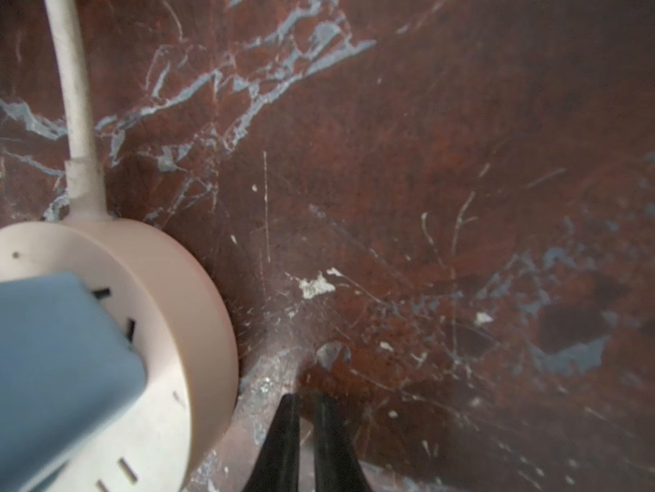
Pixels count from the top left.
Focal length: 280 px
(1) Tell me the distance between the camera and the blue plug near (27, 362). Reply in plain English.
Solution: Somewhere near 5.2 cm.
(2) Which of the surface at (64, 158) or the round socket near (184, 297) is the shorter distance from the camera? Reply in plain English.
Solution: the round socket near (184, 297)
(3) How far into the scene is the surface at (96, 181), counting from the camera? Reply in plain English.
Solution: It's about 8.8 cm away.
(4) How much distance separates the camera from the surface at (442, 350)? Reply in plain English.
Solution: Roughly 9.1 cm.
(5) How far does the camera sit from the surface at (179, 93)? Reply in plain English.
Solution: Estimated at 9.6 cm.
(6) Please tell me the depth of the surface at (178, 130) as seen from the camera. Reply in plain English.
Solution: The depth is 9.7 cm.
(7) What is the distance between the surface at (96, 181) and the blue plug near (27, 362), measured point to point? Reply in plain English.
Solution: Somewhere around 5.9 cm.
